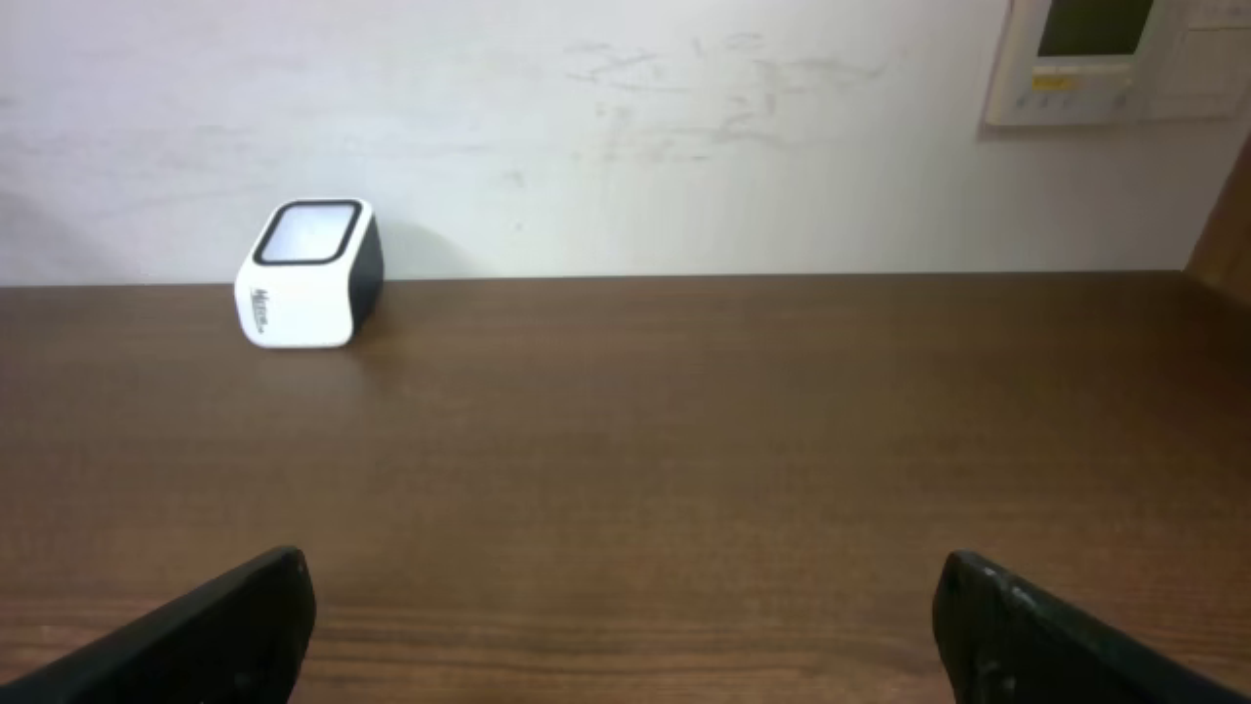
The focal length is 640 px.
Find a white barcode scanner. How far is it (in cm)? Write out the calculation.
Pixel: (309, 272)
Endpoints: (239, 273), (382, 273)
Size in pixels = 382 − 239 = 143 px
Actual size ≈ 11.5 cm
Distance = focal length × actual size ÷ size in pixels = 640 × 11.5 ÷ 143 = 51.5 cm
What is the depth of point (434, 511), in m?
0.35
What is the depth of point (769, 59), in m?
0.54
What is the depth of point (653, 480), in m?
0.37
